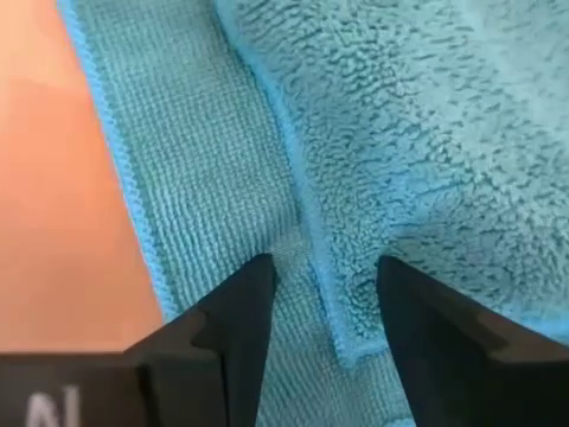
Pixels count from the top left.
how far is the point at <424, 154> from the point at <561, 48> in real life It comes to 6.7 cm.
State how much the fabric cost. The photo can't show what the fabric cost, so I can't tell.
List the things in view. Blue-green cloth, orange surface, dark gripper fingers
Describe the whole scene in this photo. Soft blue-green fabric with bright blue edging lies in layers on an orange surface. The upper layer looks fluffy, while the part beneath it has a finer, ribbed texture. Two dark gripper fingers reach in from the bottom of the view.
